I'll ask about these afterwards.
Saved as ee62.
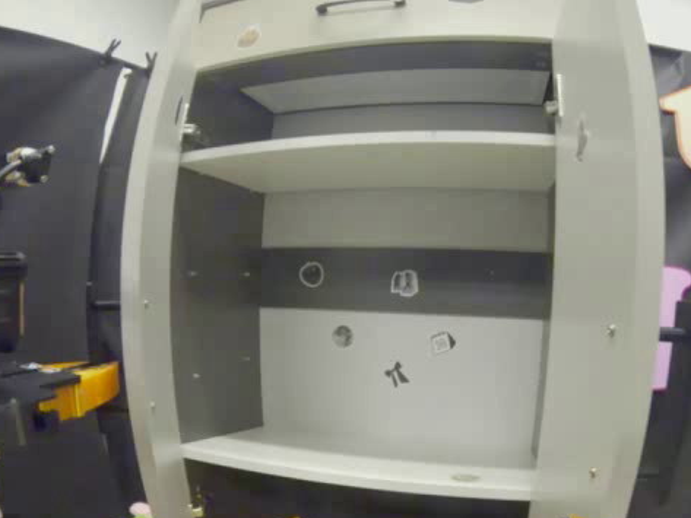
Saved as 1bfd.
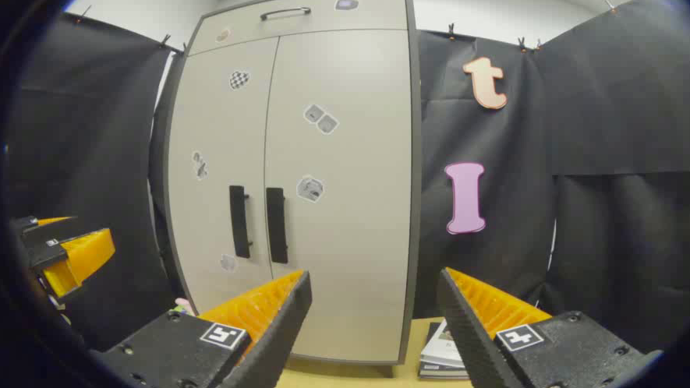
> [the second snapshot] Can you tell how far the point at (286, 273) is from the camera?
About 44.1 cm from the camera.
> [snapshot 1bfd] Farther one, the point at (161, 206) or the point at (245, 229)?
I'd go with the point at (161, 206).
